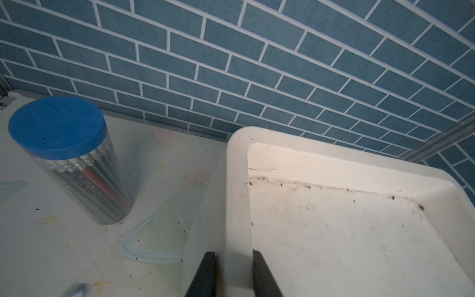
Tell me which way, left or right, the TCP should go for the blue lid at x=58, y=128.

Left for the blue lid at x=58, y=128.

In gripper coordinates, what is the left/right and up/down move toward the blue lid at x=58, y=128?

Shift 6.4 inches to the left and 1.7 inches up.

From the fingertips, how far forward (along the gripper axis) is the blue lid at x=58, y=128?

Approx. 3.6 inches.

